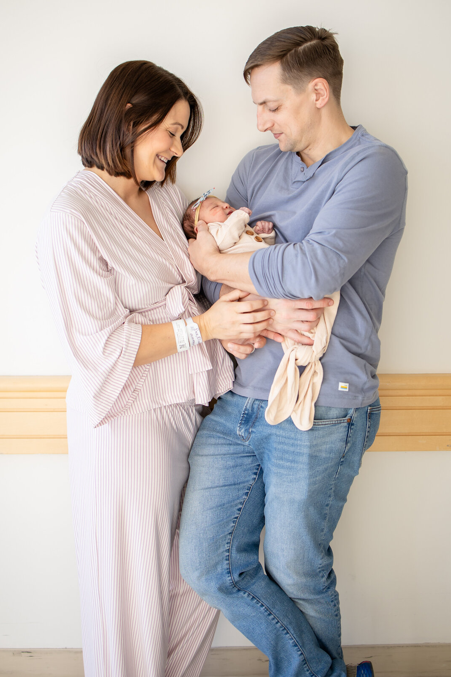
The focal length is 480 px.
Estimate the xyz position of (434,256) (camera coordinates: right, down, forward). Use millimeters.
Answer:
(762, -302, 1732)

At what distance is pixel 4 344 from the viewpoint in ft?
5.77

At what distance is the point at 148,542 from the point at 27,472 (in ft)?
2.29

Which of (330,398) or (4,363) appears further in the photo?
(4,363)

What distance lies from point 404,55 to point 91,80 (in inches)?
41.9

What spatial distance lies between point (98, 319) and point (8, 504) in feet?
3.48

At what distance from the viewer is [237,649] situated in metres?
1.93

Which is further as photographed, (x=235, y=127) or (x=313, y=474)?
(x=235, y=127)

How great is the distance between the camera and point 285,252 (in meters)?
1.23

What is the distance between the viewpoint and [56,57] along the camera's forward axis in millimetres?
1571

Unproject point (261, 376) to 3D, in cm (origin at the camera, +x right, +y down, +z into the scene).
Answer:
(11, 11, 146)

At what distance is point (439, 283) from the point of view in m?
1.75

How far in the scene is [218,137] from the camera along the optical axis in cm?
165

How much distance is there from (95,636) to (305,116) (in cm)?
167

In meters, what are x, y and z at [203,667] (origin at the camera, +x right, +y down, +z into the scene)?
(-0.09, 1.31, 1.94)

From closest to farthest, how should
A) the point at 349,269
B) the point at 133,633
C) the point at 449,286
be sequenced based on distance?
1. the point at 349,269
2. the point at 133,633
3. the point at 449,286

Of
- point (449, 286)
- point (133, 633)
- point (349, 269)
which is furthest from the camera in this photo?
point (449, 286)

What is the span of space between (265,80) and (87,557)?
1505mm

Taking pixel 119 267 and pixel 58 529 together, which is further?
pixel 58 529

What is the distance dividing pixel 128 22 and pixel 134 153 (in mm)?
541

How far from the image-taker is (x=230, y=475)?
4.96ft

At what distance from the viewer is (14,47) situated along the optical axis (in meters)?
1.56

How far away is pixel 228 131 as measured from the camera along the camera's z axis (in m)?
1.65
